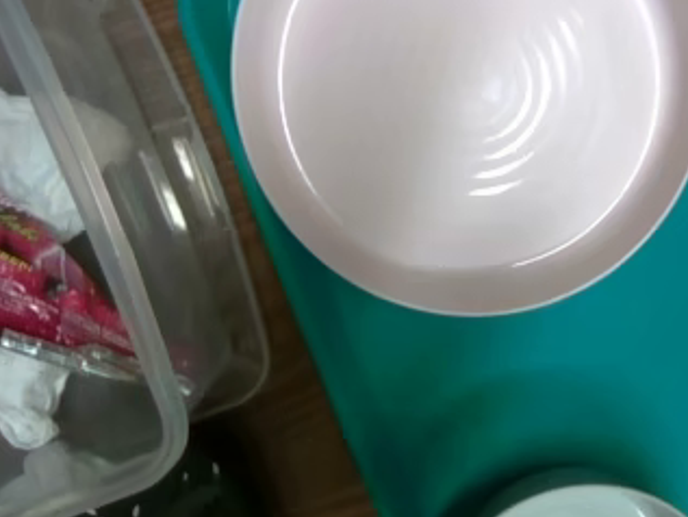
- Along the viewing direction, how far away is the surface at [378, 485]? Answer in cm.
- I'd say 30.2 centimetres.
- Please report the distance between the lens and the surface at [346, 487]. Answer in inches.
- The camera is 12.6 inches from the surface at [346, 487].
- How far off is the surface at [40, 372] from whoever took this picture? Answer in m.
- Roughly 0.295 metres from the viewpoint.
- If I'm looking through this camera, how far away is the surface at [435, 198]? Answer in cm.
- It's roughly 29.3 centimetres from the lens.
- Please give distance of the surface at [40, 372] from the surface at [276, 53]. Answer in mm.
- Around 153 millimetres, point to point.
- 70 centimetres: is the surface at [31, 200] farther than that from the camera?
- no
